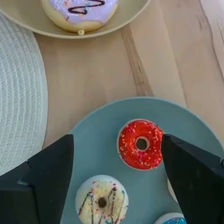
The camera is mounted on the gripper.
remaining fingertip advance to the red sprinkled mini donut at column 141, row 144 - 7.5 cm
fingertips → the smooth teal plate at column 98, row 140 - 9.4 cm
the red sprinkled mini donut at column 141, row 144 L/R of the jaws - Right
